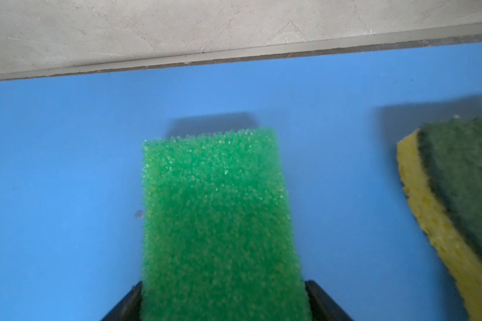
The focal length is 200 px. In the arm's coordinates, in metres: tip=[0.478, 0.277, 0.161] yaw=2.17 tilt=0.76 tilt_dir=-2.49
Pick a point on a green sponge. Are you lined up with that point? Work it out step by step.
Green sponge: pixel (220, 232)
Where the gripper would land if lowered vertically: (224, 289)
Offset right in the picture ~ -0.001 m
Offset up in the picture ~ 0.024 m
Picture right, in the arm's axes = (cos(yaw), sin(yaw)) = (cos(2.17), sin(2.17)) = (-0.564, 0.826)
Picture up, in the arm's axes = (-sin(yaw), cos(yaw)) = (-0.826, -0.564)
Move = offset right * picture right + offset up * picture up = -0.001 * (-0.564, 0.826) + 0.024 * (-0.826, -0.564) = (-0.019, -0.014) m
New position = tip + move = (0.478, 0.277) + (-0.019, -0.014) = (0.459, 0.263) m
Length of the move = sqrt((-0.019)**2 + (-0.014)**2) = 0.024 m
Lined up (within 0.02 m)? 0.024 >= 0.02, so no
